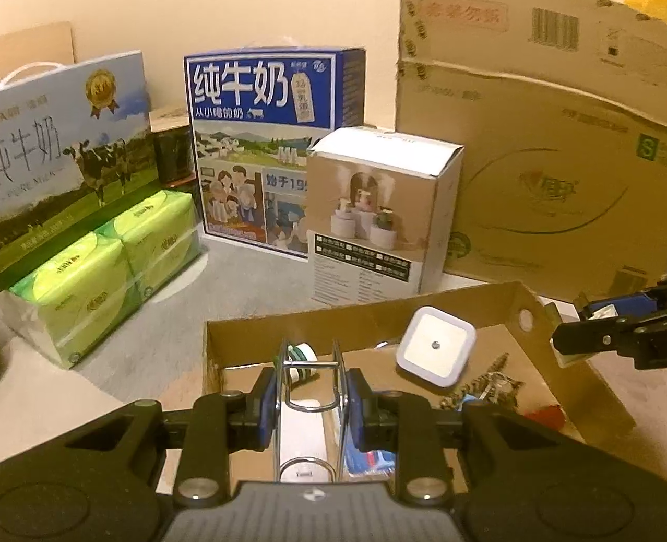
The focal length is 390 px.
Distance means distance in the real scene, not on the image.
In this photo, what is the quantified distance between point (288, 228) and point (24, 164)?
1.135 feet

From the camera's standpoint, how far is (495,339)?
41.1cm

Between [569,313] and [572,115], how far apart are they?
0.838 feet

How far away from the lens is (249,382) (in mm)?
353

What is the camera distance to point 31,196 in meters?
0.313

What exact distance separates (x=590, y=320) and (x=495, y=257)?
303 mm

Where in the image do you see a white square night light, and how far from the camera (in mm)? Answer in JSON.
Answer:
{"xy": [435, 351], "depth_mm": 348}

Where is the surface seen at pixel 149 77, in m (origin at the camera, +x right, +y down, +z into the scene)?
(-0.681, -0.738, 1.216)

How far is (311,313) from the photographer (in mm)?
352

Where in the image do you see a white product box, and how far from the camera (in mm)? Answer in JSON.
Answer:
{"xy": [376, 212], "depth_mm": 366}

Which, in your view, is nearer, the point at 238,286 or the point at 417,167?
the point at 417,167

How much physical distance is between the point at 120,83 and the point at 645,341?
540 mm

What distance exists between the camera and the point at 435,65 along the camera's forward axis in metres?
0.389

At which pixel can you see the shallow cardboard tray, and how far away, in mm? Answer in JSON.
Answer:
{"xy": [580, 369], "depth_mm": 307}

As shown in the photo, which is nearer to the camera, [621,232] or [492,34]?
[492,34]

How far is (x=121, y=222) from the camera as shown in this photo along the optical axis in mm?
424

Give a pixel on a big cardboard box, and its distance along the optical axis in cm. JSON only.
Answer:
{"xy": [559, 171], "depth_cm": 38.9}

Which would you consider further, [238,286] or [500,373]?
[238,286]

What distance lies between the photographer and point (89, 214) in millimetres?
397

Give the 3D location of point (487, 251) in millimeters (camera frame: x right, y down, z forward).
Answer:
(203, -26, 483)

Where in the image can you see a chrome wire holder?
[311,369]

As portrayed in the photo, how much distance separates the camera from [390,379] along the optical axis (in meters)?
0.365
